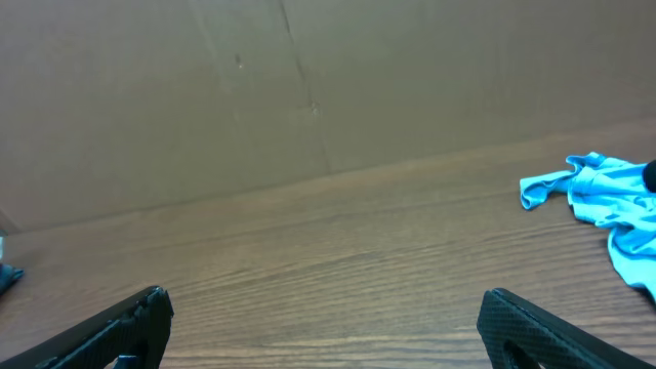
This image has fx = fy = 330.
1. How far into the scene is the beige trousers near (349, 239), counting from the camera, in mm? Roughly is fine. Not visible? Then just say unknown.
unknown
